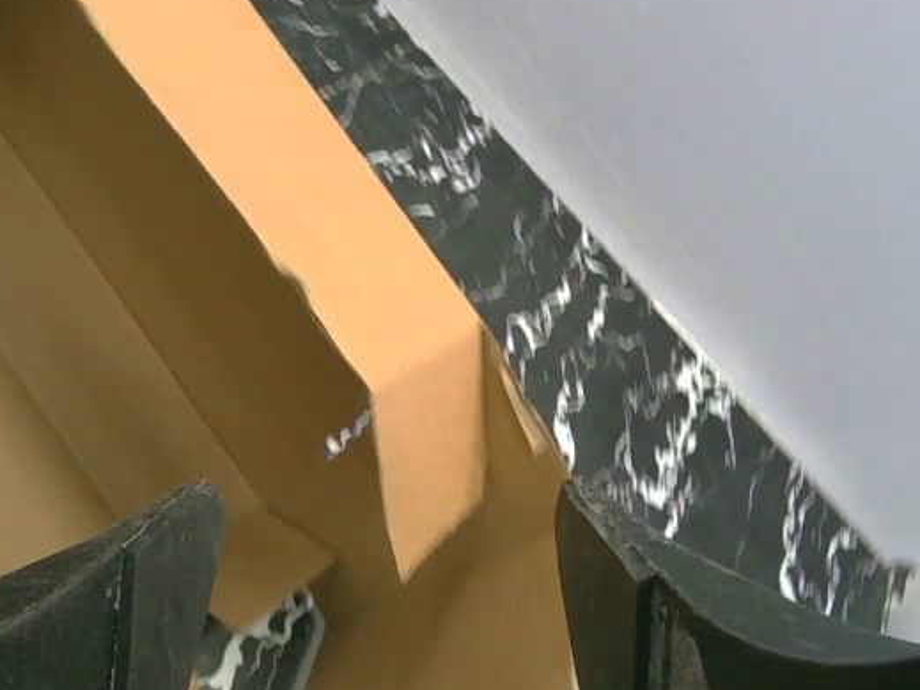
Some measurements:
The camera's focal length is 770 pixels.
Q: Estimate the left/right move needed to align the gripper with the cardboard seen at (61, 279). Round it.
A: 16 centimetres left
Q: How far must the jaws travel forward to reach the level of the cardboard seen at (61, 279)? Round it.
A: 20 centimetres
